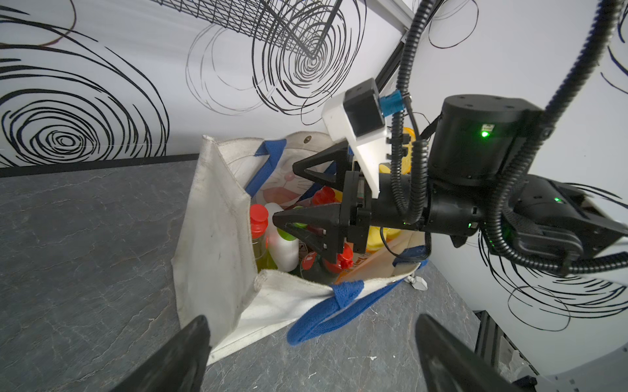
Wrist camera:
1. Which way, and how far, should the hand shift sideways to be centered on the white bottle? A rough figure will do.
35mm left
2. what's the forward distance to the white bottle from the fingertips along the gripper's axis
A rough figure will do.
152mm
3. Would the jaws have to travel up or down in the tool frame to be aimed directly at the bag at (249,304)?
down
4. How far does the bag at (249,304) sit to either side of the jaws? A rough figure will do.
46mm left
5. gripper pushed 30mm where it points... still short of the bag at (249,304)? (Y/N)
Y
